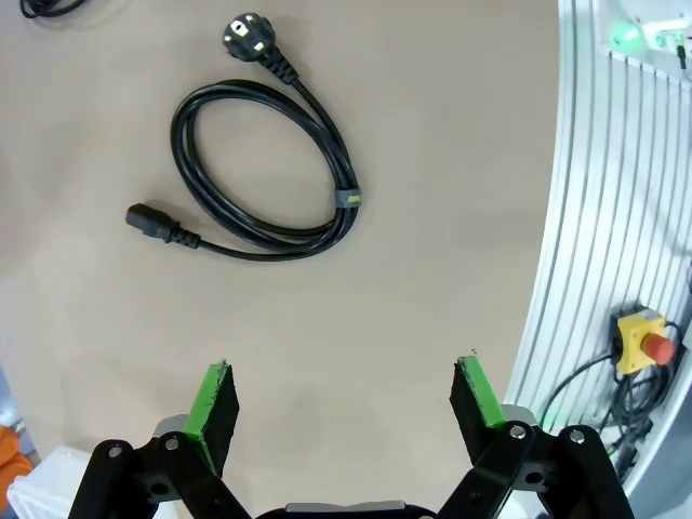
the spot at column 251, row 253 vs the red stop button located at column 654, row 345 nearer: the spot at column 251, row 253
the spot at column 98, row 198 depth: 29.0 cm
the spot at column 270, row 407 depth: 35.2 cm
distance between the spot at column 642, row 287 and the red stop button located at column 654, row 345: 10.7 cm
